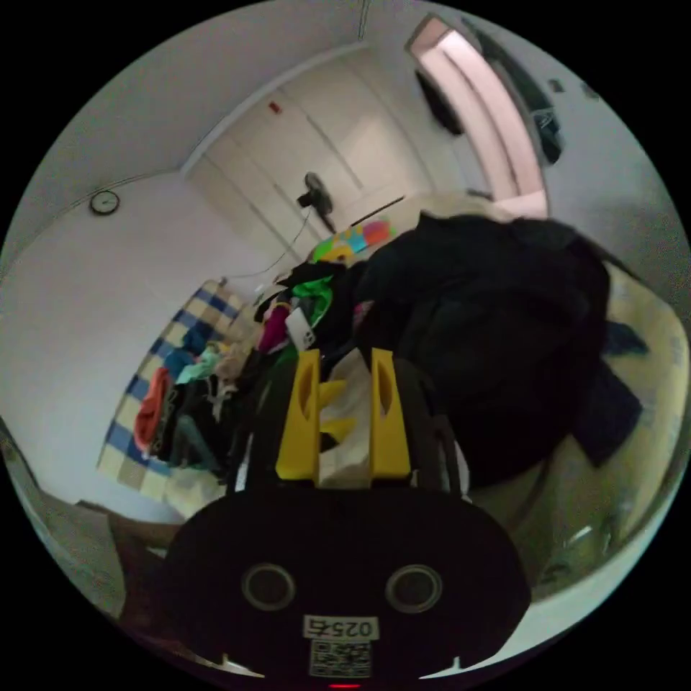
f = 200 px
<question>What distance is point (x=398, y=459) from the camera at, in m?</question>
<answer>0.062 m</answer>
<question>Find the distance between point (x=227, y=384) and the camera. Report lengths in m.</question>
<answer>0.590 m</answer>
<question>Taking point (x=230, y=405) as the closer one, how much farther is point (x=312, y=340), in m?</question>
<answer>0.113 m</answer>
